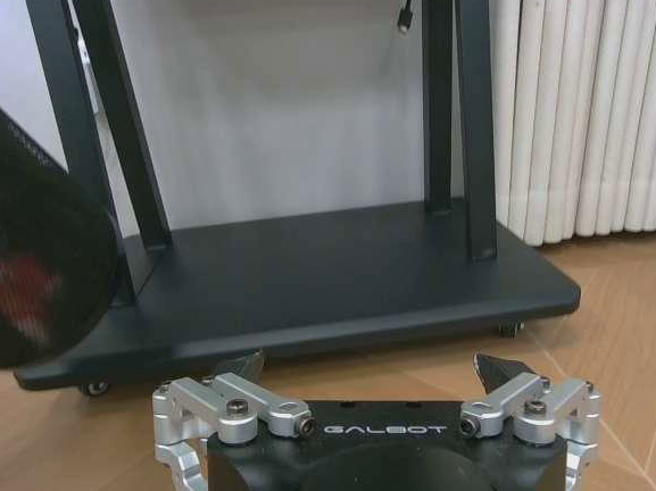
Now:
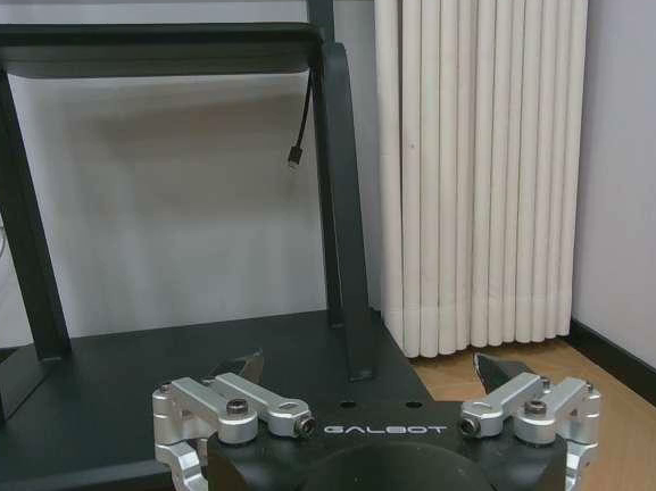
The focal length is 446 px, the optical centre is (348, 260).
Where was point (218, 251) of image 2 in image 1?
[308, 140]
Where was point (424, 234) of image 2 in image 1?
[540, 110]
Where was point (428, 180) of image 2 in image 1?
[550, 45]
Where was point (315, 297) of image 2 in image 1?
[409, 184]
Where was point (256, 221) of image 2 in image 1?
[347, 105]
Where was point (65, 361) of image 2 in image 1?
[169, 251]
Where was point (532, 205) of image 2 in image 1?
out of view
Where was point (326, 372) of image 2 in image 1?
[442, 253]
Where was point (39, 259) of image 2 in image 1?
[139, 144]
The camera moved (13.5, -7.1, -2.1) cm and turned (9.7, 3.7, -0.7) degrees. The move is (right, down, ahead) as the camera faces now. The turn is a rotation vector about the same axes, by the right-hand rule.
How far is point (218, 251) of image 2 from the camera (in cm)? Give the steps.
Same point in image 1: (308, 140)
Lens distortion: small
Without the rotation = (308, 140) rotated by (-9.7, -3.7, 0.7) degrees = (281, 217)
Disparity in x = 281 - 218 = 63 px
Pixels from centre = 281 - 348 = -67 px
Depth = (focal length × move right - pixels from centre × move ahead) / disparity = (446 × 13.5 - (-67) × (-2.1)) / 63 = (6021 - 140.7) / 63 = 5880.3 / 63 = 93.3 cm
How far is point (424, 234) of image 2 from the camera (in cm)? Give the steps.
Same point in image 1: (540, 110)
Lens distortion: small
Without the rotation = (540, 110) rotated by (-9.7, -3.7, 0.7) degrees = (501, 195)
Disparity in x = 501 - 424 = 77 px
Pixels from centre = 501 - 348 = 153 px
Depth = (focal length × move right - pixels from centre × move ahead) / disparity = (446 × 13.5 - 153 × (-2.1)) / 77 = (6021 - (-321.3)) / 77 = 6342.3 / 77 = 82.4 cm
